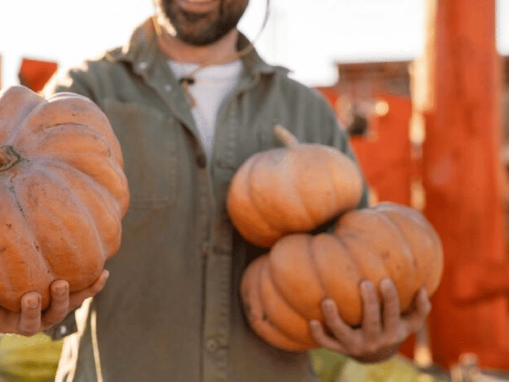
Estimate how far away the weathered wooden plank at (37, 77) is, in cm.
474.6
